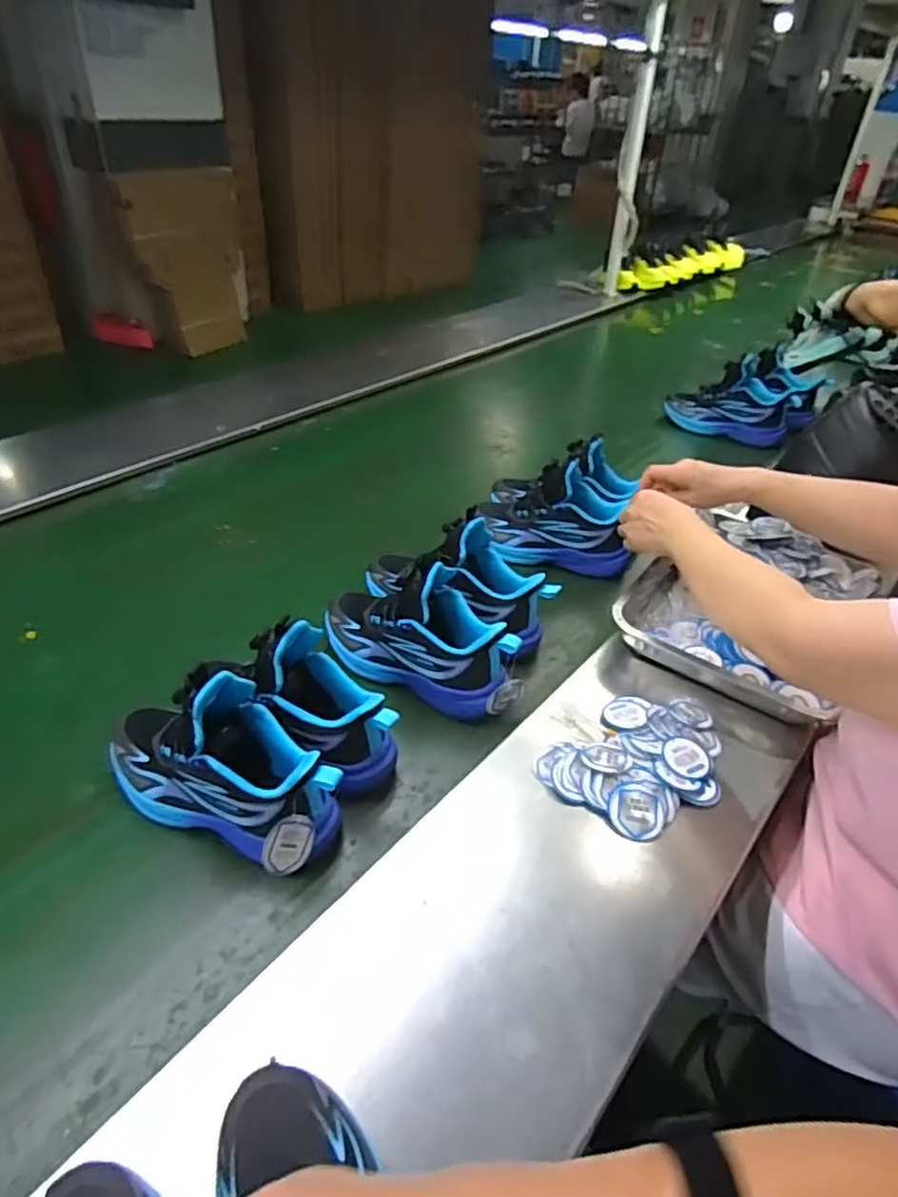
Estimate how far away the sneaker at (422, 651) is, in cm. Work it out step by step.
Edges: (327, 641), (522, 641)
True size across the view: about 21.3 cm
Size in pixels = 522 - 327 = 195 px
Focal length: about 680 px
Depth = focal length * true size / size in pixels = 680 * 21.3 / 195 = 74.3 cm
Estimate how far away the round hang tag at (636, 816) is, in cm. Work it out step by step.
Edges: (635, 782), (636, 842)
True size across the view: about 5.5 cm
Size in pixels = sqrt((636 - 635)^2 + (842 - 782)^2) = 60 px
Depth = focal length * true size / size in pixels = 680 * 5.5 / 60 = 62.3 cm
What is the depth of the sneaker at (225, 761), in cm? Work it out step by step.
Edges: (139, 709), (300, 871)
True size across the view: about 20.1 cm
Size in pixels = sqrt((300 - 139)^2 + (871 - 709)^2) = 228 px
Depth = focal length * true size / size in pixels = 680 * 20.1 / 228 = 59.9 cm
